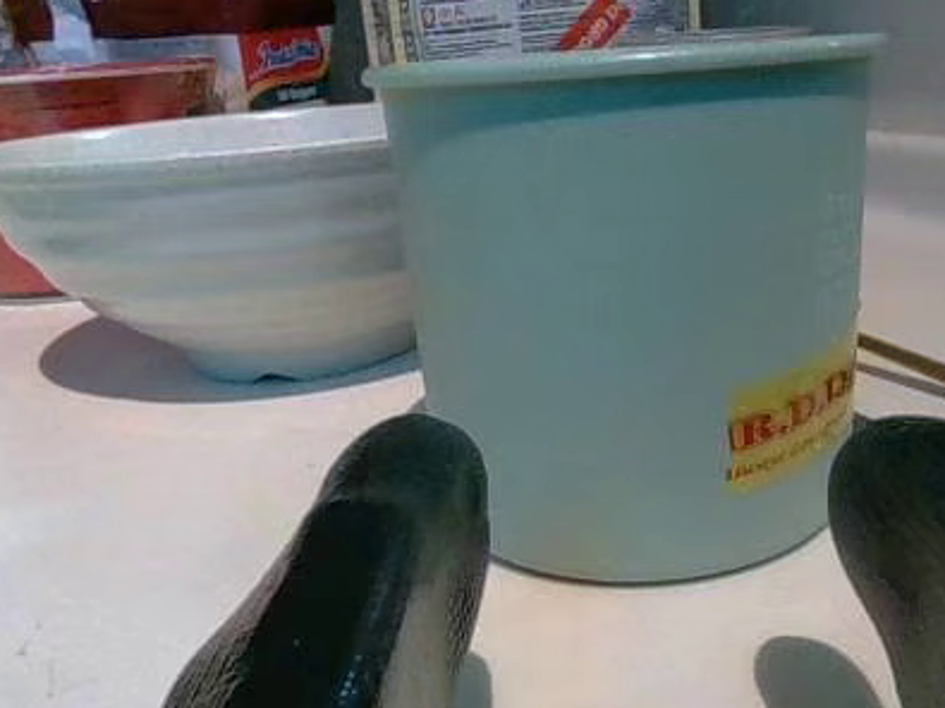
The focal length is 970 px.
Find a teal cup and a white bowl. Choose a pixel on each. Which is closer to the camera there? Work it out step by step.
Teal cup: pixel (632, 221), depth ≈ 13.7 cm
White bowl: pixel (233, 237), depth ≈ 22.4 cm
Comparison: 13.7 < 22.4
Closer to the camera: teal cup
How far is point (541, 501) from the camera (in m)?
0.162
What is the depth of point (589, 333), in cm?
14.6
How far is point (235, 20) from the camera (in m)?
0.461
